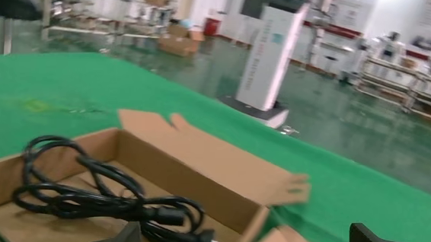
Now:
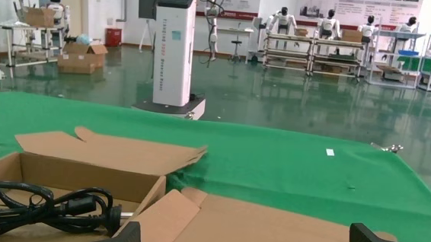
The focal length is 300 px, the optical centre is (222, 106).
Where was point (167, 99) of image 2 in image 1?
[250, 100]
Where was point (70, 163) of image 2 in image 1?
[165, 157]
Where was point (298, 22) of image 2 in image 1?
[407, 52]
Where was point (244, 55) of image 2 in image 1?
[335, 74]
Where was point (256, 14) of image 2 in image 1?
[359, 34]
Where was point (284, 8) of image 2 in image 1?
[394, 34]
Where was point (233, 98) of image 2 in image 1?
[314, 116]
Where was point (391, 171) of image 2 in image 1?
out of view
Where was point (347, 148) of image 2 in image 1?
out of view
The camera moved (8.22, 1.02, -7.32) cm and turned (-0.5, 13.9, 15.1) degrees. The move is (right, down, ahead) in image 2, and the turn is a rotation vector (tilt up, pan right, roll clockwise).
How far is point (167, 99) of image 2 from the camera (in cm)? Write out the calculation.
In image 1: (250, 100)
Lens distortion: small
With the camera's turn undone = (250, 100) rotated by (0.5, -13.9, -15.1) degrees = (175, 100)
Disparity in x = 175 - 167 = 8 px, too small to triangulate
Depth ~ 265.9 cm
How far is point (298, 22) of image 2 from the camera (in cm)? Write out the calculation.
In image 1: (407, 52)
Lens distortion: small
With the camera's turn undone = (407, 52) rotated by (0.5, -13.9, -15.1) degrees = (301, 22)
Disparity in x = 301 - 298 = 3 px, too small to triangulate
Depth ~ 640.8 cm
